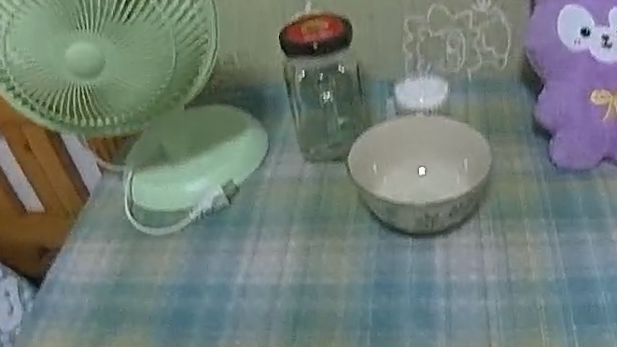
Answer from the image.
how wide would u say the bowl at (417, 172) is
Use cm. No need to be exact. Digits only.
12
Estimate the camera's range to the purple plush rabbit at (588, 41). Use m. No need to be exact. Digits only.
0.53
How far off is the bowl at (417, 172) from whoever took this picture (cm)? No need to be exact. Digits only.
53
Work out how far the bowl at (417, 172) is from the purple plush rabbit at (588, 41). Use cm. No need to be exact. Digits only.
22
